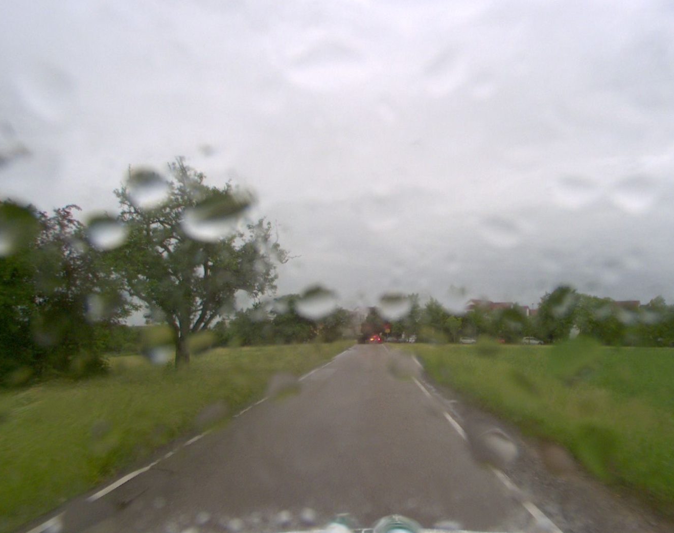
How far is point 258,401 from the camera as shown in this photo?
12.0 metres

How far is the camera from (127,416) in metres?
6.30

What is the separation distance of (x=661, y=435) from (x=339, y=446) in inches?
164

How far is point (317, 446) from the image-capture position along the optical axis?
677 cm

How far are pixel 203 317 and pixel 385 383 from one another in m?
8.30

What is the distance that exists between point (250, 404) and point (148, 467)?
5634 millimetres

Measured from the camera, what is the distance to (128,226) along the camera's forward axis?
659 inches

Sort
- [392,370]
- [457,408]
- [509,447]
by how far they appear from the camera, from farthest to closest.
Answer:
[392,370] → [457,408] → [509,447]

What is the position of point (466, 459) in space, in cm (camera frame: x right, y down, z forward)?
(166, 241, 594)

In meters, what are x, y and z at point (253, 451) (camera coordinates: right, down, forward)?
(-1.13, 2.50, 6.58)

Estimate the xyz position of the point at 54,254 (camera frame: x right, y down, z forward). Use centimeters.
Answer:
(-886, -26, 1653)

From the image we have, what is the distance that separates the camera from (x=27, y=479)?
486cm

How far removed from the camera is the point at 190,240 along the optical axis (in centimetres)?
1805

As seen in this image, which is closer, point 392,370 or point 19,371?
point 19,371

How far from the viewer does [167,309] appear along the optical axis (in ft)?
61.9

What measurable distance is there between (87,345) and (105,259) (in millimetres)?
3683

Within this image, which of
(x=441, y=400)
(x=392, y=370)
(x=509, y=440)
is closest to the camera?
(x=509, y=440)

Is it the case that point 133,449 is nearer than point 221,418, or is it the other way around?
point 133,449

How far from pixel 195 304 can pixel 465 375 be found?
12.6m

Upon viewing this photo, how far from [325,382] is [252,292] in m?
4.29

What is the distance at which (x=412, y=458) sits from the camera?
20.0ft

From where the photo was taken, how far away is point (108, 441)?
6402 mm

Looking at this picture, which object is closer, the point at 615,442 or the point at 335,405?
the point at 615,442
